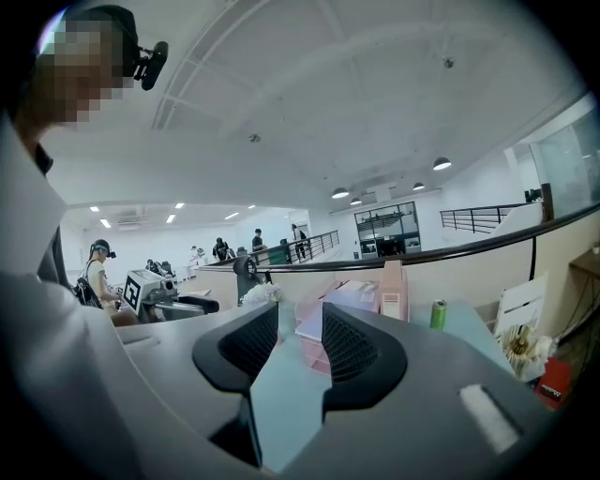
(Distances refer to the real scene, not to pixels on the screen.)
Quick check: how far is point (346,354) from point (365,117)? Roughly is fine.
389 cm
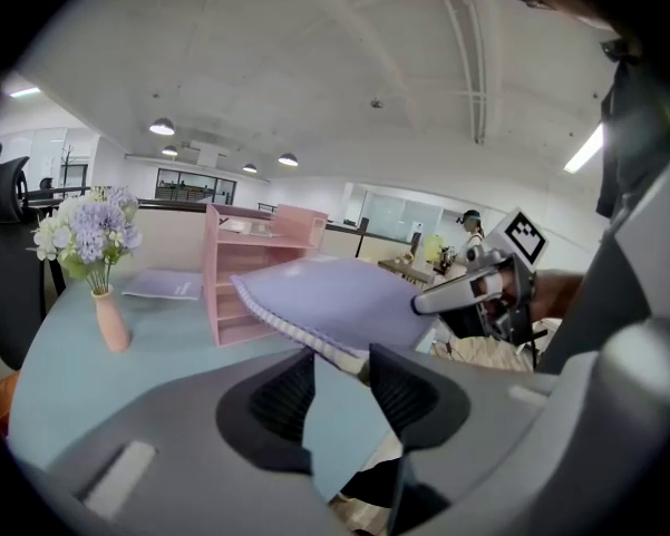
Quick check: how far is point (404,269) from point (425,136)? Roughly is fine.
327 cm
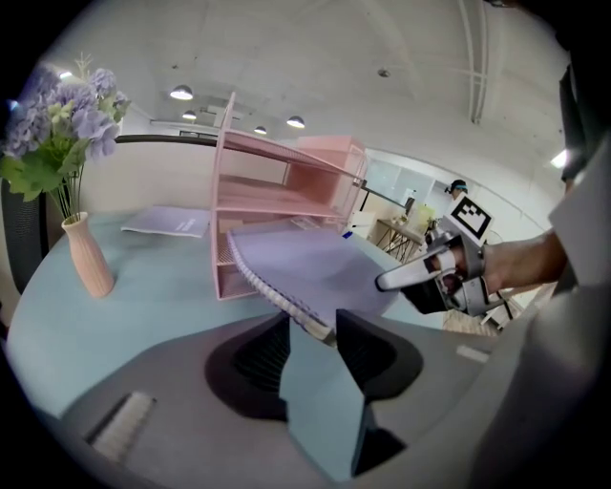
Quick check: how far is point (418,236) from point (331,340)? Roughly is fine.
215 cm
